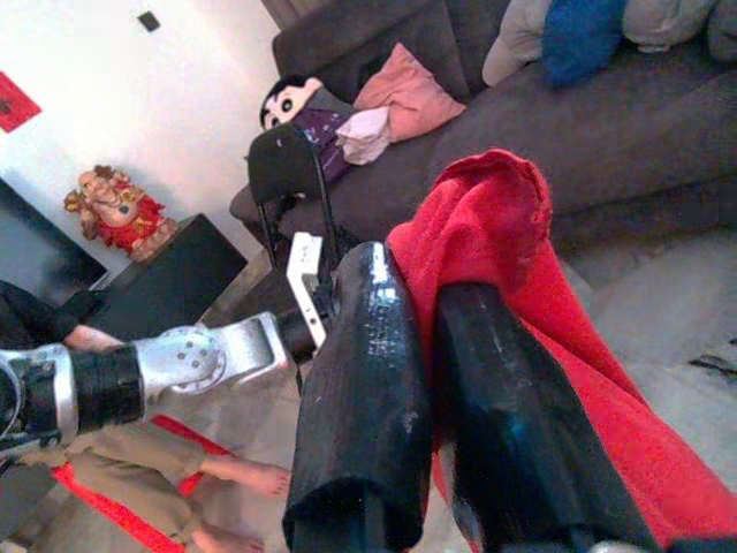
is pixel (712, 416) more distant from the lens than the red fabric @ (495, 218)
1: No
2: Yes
2
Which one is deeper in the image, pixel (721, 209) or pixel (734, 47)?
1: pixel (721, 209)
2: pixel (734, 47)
1
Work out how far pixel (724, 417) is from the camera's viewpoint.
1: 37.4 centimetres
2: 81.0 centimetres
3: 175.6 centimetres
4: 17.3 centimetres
2
